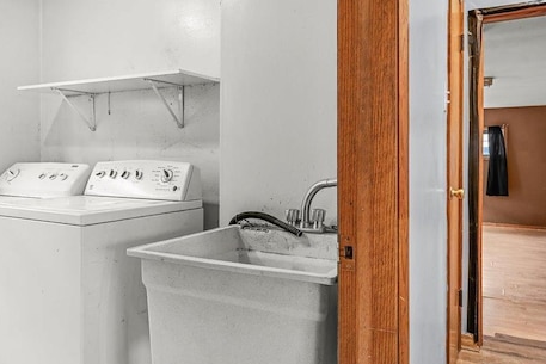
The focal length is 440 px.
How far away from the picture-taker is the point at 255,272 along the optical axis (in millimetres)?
1117

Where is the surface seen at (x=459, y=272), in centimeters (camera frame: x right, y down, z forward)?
(101, 49, 239)

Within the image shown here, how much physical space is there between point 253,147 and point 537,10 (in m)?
1.80

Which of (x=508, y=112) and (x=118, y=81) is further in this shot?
(x=508, y=112)

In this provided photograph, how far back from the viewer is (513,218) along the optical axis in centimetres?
773

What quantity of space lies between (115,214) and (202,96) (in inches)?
32.5

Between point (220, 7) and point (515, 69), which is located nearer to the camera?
point (220, 7)

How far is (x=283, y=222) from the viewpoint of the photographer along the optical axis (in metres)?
1.70

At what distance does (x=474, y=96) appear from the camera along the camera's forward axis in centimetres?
260

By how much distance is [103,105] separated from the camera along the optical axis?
8.38ft

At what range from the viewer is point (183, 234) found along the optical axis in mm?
1977

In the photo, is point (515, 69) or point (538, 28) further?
point (515, 69)

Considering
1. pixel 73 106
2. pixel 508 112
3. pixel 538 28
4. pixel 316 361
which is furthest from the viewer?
pixel 508 112

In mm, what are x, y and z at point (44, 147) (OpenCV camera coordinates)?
(-1480, -228, 2859)

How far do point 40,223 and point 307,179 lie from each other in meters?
1.00

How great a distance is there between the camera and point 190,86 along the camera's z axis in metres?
2.23

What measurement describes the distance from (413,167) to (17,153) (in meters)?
2.70

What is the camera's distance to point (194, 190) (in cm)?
206

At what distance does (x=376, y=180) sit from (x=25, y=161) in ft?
8.97

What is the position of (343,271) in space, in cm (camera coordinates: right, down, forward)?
(12, 15, 72)

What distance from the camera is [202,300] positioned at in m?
1.24

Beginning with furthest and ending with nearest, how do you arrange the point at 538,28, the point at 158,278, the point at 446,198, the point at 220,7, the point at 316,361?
the point at 538,28
the point at 220,7
the point at 446,198
the point at 158,278
the point at 316,361

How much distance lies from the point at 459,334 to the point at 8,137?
294 centimetres
